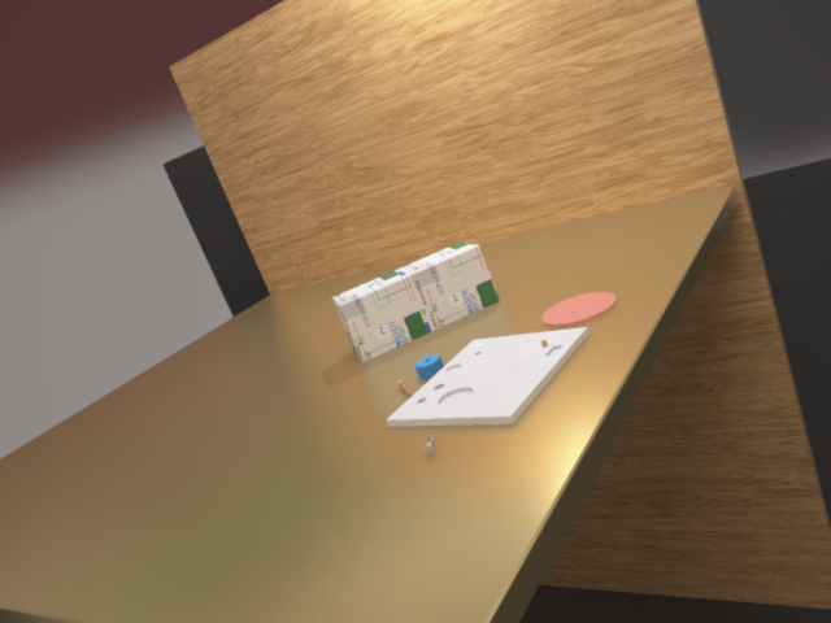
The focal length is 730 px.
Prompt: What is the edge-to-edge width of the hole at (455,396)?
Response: 4.1cm.

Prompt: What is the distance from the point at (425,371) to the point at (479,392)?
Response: 13.0cm.

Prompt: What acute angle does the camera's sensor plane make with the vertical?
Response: 15 degrees.

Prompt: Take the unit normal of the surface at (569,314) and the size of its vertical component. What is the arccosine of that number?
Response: 0 degrees.

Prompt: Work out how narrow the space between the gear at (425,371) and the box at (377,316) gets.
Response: 14.3cm.

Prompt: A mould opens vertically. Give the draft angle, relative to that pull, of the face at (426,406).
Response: 88 degrees.

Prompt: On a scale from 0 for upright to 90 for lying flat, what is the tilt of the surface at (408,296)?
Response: 0 degrees.

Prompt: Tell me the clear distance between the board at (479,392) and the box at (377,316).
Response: 13.5cm.

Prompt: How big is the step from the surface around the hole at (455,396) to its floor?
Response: 0.5cm.

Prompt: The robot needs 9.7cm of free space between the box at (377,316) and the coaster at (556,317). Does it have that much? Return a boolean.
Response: True

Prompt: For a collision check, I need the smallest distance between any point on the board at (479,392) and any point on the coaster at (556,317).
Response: 2.9cm.

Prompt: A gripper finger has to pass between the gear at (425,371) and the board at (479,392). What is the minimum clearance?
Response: 0.7cm.

